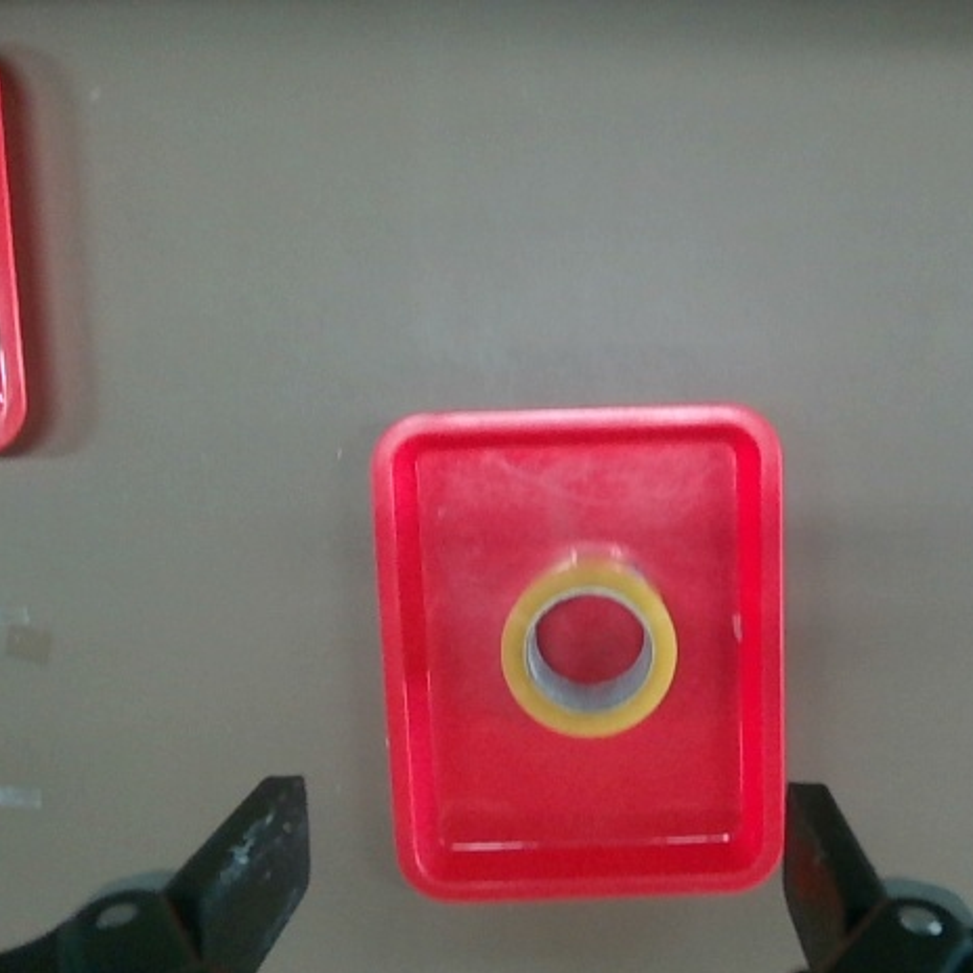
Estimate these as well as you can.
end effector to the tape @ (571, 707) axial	35.1 centimetres.
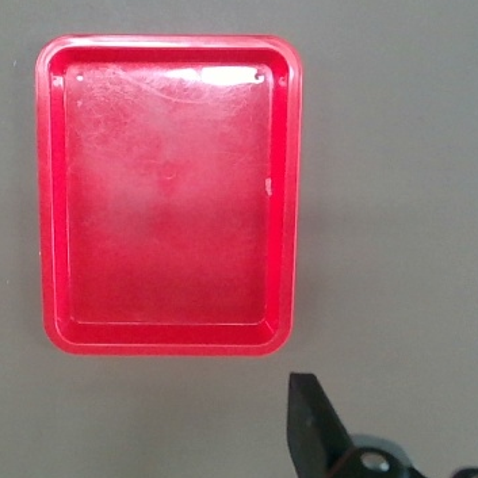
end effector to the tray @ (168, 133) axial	40.4 centimetres.
